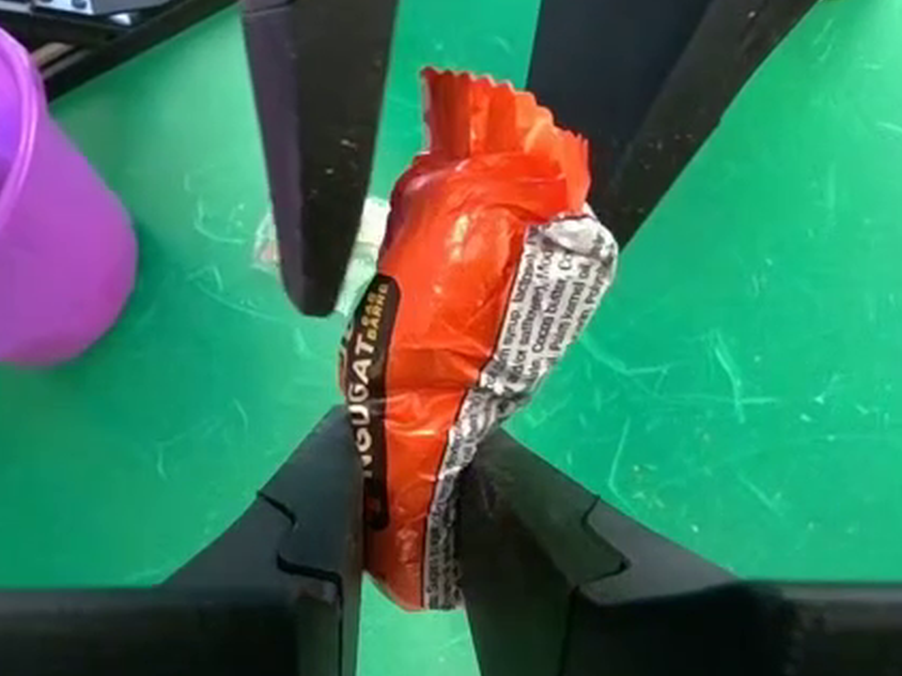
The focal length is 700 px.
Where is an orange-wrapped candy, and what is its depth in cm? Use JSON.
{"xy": [477, 302], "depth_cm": 7.9}
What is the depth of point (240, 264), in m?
0.390
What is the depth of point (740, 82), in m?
0.083
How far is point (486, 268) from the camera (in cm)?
7.9
